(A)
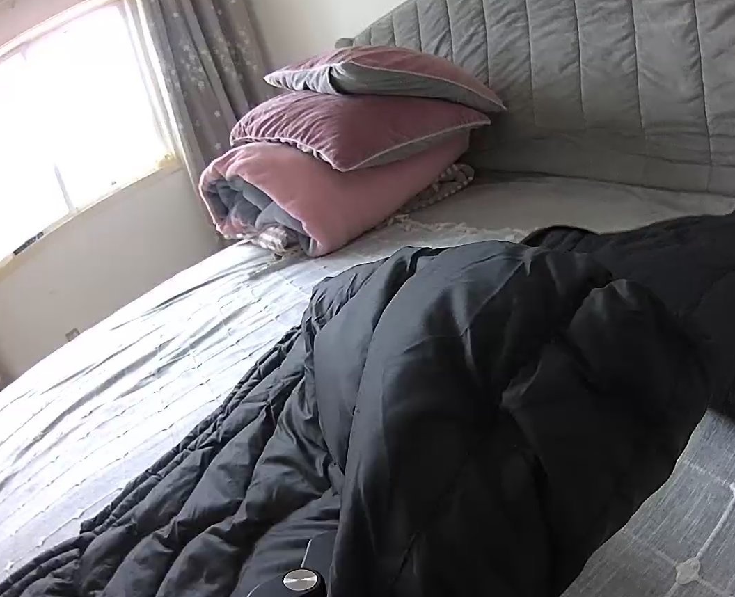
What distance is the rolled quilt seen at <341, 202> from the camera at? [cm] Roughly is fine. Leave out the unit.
95
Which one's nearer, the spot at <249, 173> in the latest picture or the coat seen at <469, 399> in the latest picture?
coat seen at <469, 399> in the latest picture
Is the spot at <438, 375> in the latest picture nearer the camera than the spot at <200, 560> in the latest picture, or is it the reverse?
spot at <438, 375> in the latest picture
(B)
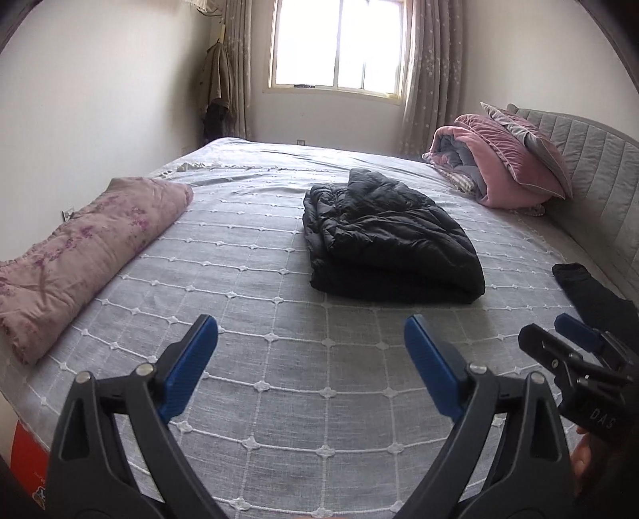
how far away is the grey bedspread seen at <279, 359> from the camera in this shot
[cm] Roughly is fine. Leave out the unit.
28
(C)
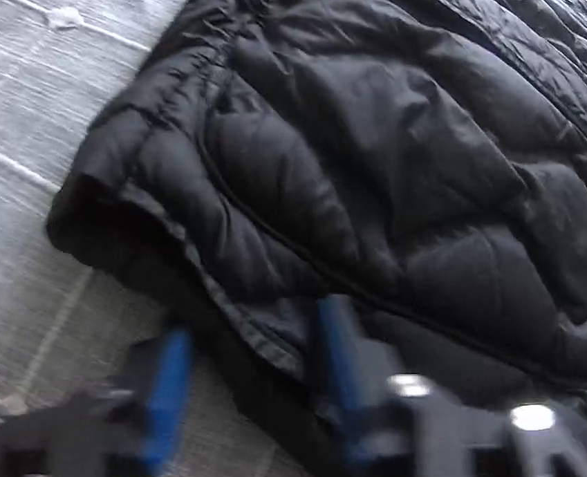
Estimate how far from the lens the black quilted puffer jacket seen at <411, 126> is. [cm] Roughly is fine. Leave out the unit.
15
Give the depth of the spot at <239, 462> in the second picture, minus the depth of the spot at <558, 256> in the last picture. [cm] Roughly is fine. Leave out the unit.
3
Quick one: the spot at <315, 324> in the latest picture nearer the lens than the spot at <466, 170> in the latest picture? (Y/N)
Y
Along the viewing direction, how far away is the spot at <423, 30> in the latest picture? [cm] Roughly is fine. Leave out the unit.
17
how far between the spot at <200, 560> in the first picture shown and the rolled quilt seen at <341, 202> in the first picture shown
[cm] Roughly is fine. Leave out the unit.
81
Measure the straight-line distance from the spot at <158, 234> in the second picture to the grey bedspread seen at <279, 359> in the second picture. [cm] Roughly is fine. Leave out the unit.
41
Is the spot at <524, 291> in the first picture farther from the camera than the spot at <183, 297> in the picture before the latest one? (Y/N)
N
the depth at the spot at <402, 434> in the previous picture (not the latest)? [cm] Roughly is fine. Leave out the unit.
20
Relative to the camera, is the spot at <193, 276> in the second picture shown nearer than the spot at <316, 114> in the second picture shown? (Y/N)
Y
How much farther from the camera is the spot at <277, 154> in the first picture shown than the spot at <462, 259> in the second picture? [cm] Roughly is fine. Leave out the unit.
63
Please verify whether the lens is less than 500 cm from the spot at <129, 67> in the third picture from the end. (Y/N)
Y
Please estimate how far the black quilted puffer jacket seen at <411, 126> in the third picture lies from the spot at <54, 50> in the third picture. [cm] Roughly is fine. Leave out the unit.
15
